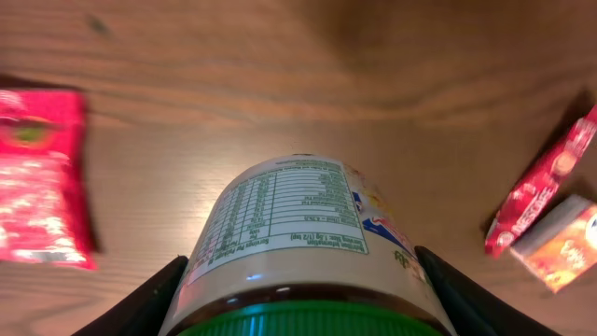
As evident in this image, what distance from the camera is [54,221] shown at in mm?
257

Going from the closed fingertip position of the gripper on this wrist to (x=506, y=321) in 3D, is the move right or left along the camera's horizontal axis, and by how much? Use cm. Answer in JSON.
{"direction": "right", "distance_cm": 3.9}

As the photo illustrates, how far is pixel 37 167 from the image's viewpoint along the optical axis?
240 mm

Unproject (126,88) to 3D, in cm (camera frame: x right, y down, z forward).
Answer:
(-14.4, -6.7, 25.6)

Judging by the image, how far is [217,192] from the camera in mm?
281

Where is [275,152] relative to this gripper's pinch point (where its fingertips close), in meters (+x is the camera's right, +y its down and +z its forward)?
(-0.018, -0.047, 0.176)

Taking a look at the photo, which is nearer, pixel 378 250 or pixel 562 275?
pixel 378 250

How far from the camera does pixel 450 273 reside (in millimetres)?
73

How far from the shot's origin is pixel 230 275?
61 millimetres

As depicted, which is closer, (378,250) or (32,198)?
(378,250)

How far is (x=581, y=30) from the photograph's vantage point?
242mm

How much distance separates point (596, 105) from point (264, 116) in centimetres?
28.0

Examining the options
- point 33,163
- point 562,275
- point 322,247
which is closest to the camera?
point 322,247

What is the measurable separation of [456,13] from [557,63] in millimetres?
96

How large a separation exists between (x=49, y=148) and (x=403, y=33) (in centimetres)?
30.1

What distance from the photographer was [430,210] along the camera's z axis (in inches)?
11.18

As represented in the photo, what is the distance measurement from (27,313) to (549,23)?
56.4cm

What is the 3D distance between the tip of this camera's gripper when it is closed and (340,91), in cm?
19.3

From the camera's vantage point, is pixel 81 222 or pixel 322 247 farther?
pixel 81 222

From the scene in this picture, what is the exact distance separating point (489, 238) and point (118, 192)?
1.160ft

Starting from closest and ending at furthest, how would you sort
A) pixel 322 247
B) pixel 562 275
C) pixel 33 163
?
pixel 322 247, pixel 33 163, pixel 562 275

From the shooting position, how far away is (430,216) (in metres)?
0.285

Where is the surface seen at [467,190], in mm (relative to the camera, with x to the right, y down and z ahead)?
(159, 22, 279)

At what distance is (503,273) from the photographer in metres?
0.301

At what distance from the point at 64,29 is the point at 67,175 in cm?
11.9

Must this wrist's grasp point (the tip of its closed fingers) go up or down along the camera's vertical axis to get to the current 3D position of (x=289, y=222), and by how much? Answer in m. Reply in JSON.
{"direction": "up", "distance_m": 0.022}

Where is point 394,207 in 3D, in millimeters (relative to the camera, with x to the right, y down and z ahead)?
(92, 39, 284)
